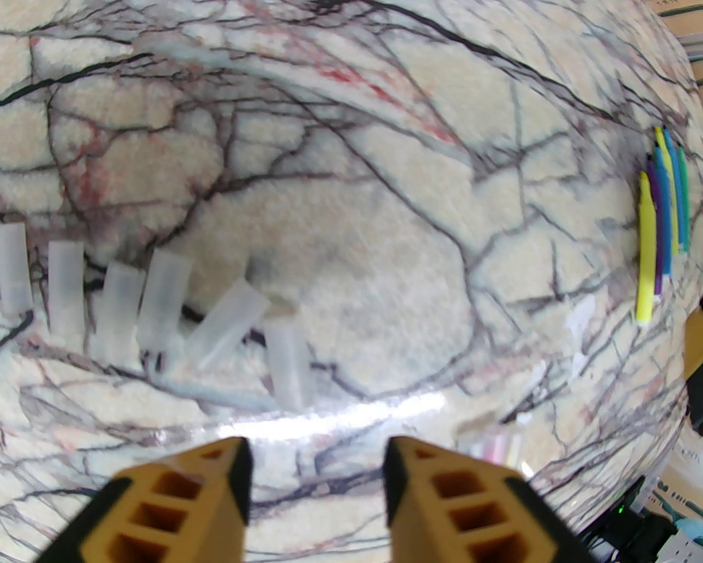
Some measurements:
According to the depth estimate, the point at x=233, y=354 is 14 centimetres from the camera.
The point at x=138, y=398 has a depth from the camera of 13 centimetres.
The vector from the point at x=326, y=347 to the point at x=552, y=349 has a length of 14 centimetres.
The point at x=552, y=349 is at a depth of 18 centimetres.
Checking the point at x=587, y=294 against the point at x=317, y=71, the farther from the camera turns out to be the point at x=587, y=294.
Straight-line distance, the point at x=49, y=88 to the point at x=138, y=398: 14 centimetres.
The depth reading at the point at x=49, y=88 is 11 centimetres.
